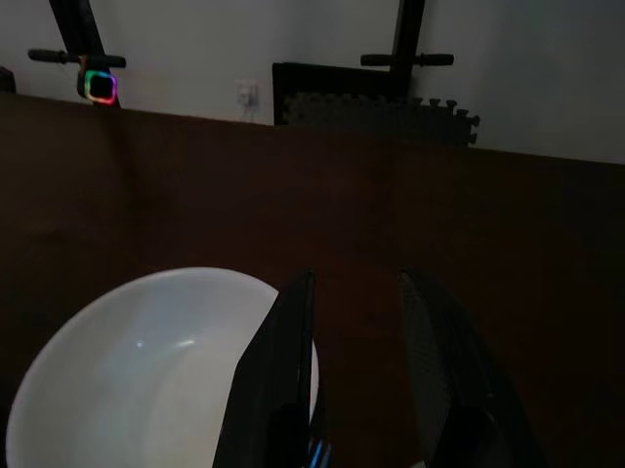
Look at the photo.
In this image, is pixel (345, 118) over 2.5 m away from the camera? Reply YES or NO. NO
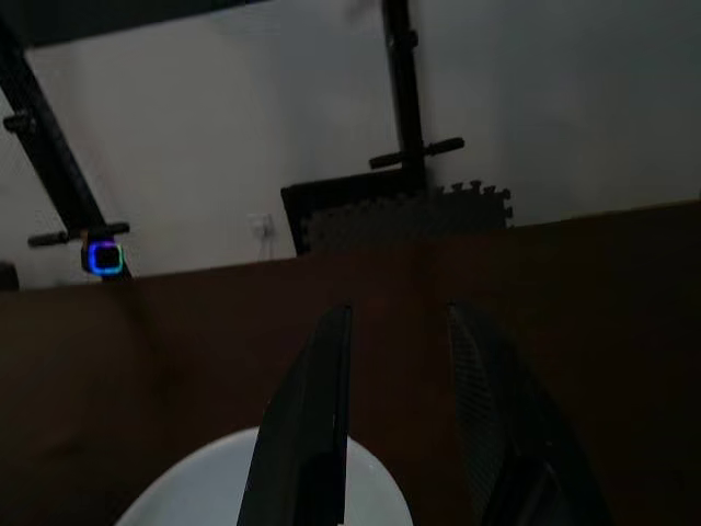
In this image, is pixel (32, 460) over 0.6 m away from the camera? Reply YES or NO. NO
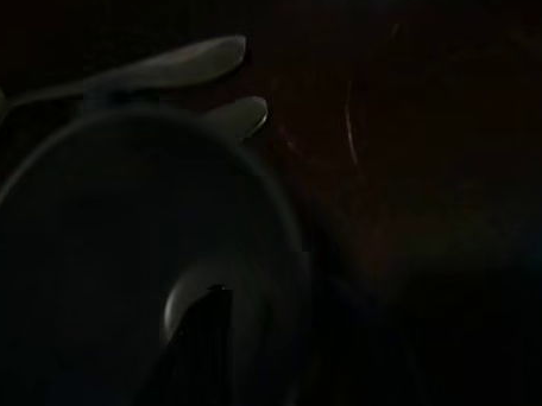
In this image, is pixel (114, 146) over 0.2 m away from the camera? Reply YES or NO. NO
